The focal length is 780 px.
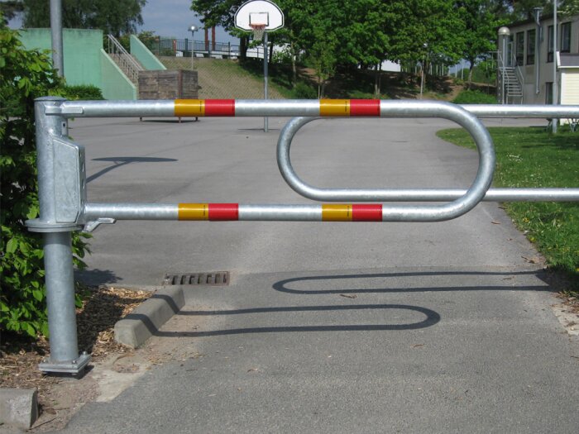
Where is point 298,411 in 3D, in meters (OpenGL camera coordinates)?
(0.04, -0.98, -3.94)

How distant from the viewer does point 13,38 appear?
457cm

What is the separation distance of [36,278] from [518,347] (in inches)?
117

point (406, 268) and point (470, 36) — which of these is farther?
point (470, 36)

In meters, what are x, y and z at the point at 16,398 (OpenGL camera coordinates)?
(-1.31, -0.87, -3.76)

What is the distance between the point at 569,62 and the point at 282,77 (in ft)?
116

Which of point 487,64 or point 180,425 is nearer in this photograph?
point 180,425

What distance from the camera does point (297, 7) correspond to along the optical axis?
64062mm

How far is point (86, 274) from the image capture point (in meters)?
6.77

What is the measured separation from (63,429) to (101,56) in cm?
4860

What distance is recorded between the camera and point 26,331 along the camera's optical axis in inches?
185

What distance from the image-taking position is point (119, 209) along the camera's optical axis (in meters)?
4.21

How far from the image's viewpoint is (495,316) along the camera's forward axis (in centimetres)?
553

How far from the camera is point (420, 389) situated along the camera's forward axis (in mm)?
4195

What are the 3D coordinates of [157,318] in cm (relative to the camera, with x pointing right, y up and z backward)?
(-91, -70, -536)

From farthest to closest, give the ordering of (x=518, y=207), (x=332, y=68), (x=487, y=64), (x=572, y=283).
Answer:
(x=487, y=64) > (x=332, y=68) > (x=518, y=207) > (x=572, y=283)

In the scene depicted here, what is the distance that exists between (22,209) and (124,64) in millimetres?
47801

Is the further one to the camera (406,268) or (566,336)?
(406,268)

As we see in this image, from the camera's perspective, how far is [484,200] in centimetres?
484

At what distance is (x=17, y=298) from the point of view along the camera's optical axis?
183 inches

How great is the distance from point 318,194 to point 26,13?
7472cm

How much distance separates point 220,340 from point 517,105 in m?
2.47

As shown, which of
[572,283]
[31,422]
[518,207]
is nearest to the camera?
[31,422]
